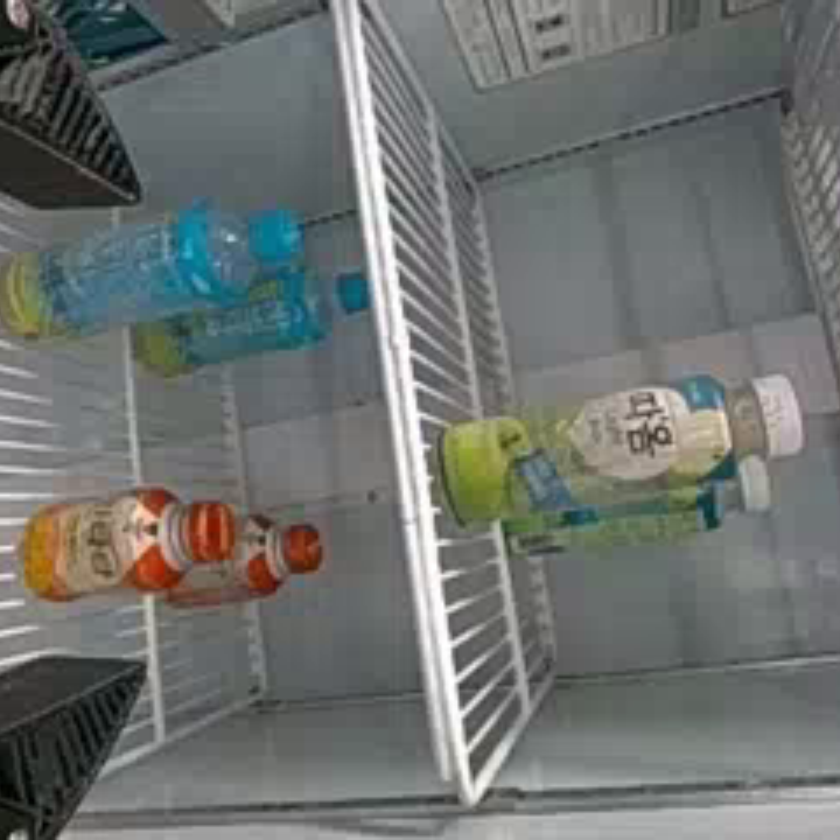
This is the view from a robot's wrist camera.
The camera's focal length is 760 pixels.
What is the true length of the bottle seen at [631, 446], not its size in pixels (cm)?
17.6 cm
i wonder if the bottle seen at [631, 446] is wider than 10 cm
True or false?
false
